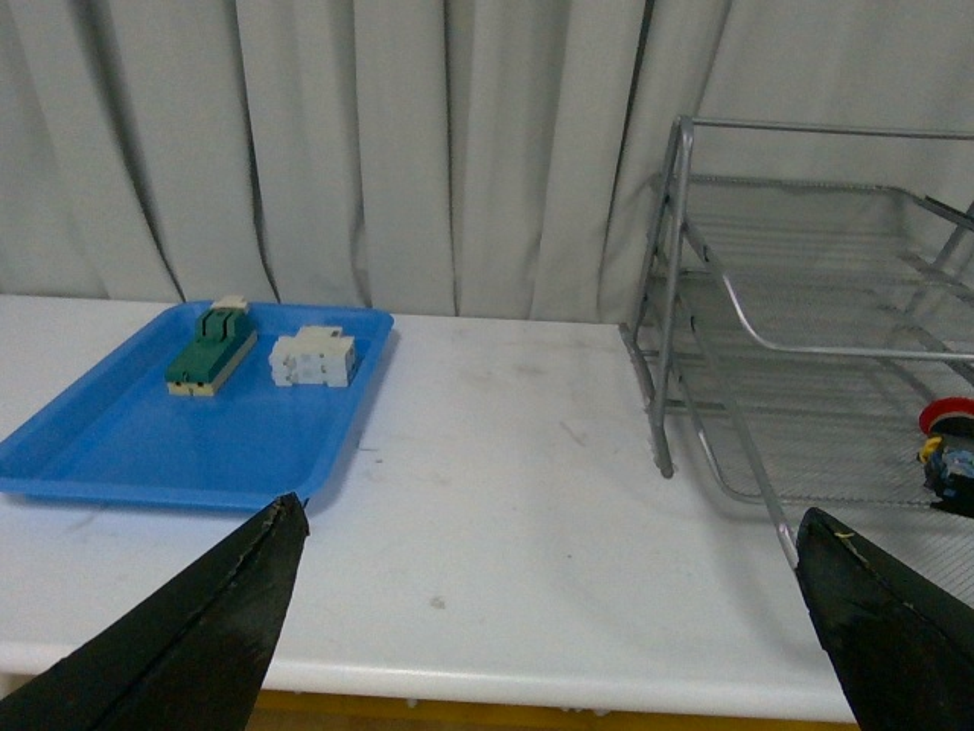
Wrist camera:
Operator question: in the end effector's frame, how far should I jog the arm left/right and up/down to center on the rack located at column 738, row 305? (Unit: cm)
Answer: The gripper should go 14.9 centimeters to the right and 8.2 centimeters down.
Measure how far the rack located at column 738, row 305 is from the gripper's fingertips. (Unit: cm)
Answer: Distance is 31.9 centimeters.
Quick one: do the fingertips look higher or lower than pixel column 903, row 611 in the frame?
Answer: The fingertips are higher in the frame.
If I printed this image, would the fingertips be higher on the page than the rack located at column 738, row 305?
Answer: No.
